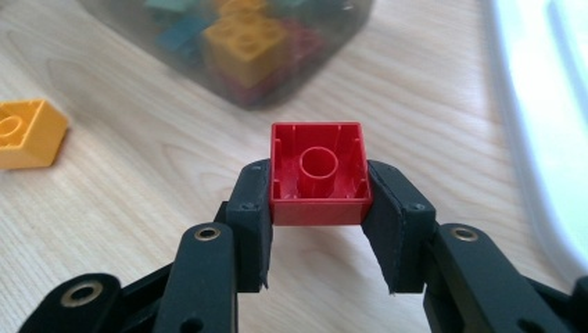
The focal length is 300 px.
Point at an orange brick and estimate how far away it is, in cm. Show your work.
Pixel: (27, 131)
Edges: (33, 100), (33, 167)
Size in pixels = 167 - 100 = 67 px
Real size ≈ 3.6 cm
Depth = focal length × real size / size in pixels = 300 × 3.6 / 67 = 16.1 cm
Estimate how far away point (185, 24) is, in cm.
19.0
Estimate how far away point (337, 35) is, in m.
0.18
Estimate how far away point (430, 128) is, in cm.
16.1
